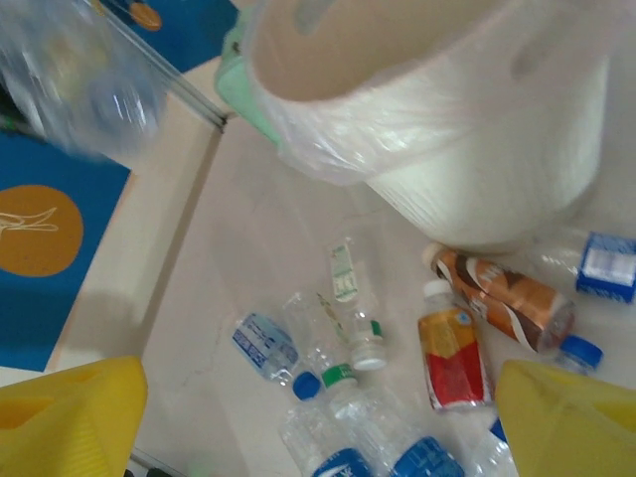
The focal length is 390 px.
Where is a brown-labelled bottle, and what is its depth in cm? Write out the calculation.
Pixel: (505, 301)
Opposite edges: (428, 247), (567, 335)
Size in the image = √((567 − 428)² + (335 − 247)²) = 165 px
True size ≈ 16.2 cm
Depth = focal length × true size ÷ size in the image = 390 × 16.2 ÷ 165 = 38.3 cm
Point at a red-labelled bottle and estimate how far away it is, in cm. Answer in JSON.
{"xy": [452, 360], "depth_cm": 36.5}
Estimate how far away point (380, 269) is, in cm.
52.0
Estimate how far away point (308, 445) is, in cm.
41.8
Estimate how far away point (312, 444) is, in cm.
42.1
